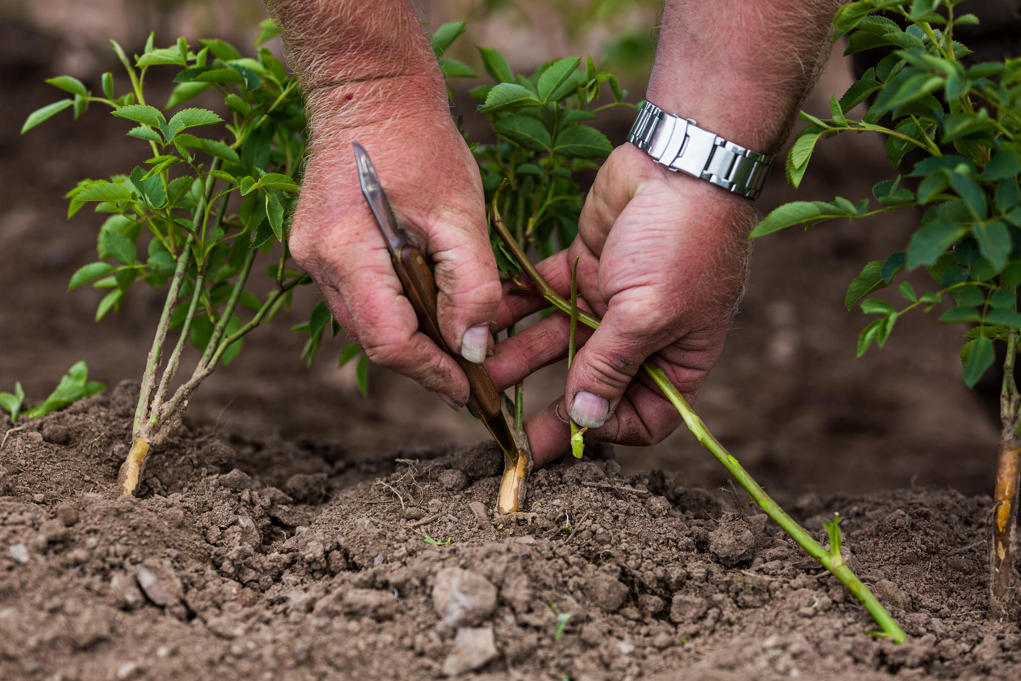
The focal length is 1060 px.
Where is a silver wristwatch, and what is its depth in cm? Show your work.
Position in the image: (698, 151)
Edge pixels: (635, 122), (765, 181)
Span in pixels = √((765 - 635)² + (181 - 122)²) = 143 px
True span ≈ 6.8 cm
Depth = focal length × true span / span in pixels = 1060 × 6.8 / 143 = 50.4 cm
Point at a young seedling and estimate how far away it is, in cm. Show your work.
Position in the image: (193, 210)
Edge pixels: (132, 492), (214, 39)
Span in pixels = √((214 - 132)² + (492 - 39)²) = 460 px
True span ≈ 23.8 cm
Depth = focal length × true span / span in pixels = 1060 × 23.8 / 460 = 54.8 cm
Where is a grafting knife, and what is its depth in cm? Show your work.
Position in the image: (429, 323)
Edge pixels: (352, 145), (521, 494)
Span in pixels = √((521 - 352)² + (494 - 145)²) = 388 px
True span ≈ 17.7 cm
Depth = focal length × true span / span in pixels = 1060 × 17.7 / 388 = 48.4 cm
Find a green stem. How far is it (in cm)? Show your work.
Position in the image: (723, 458)
Edge pixels: (493, 216), (904, 639)
Span in pixels = √((904 - 493)² + (639 - 216)²) = 590 px
True span ≈ 25.9 cm
Depth = focal length × true span / span in pixels = 1060 × 25.9 / 590 = 46.5 cm
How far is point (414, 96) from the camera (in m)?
0.502
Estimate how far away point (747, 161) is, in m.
0.502
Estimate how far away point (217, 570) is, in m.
0.470
